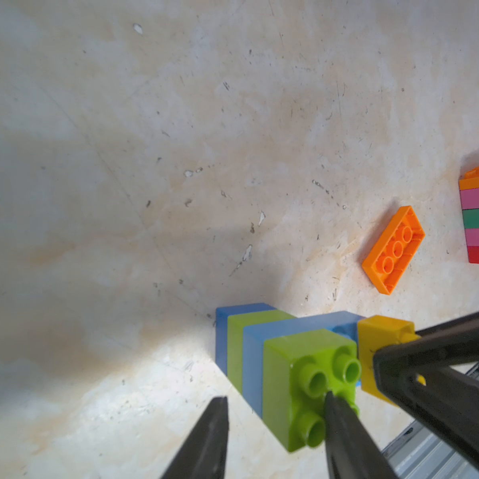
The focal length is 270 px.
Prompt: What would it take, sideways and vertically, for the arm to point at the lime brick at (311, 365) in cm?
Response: right 1.3 cm / up 2.1 cm

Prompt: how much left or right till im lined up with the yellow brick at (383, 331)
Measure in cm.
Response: right 4.7 cm

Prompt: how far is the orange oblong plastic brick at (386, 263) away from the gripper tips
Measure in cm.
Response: 15.4 cm

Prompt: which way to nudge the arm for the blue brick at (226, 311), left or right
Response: left

